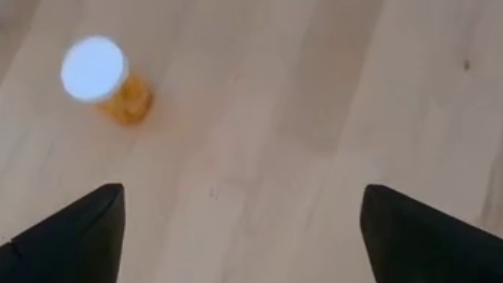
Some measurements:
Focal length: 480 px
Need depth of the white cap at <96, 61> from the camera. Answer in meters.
0.32
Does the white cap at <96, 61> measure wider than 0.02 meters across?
yes
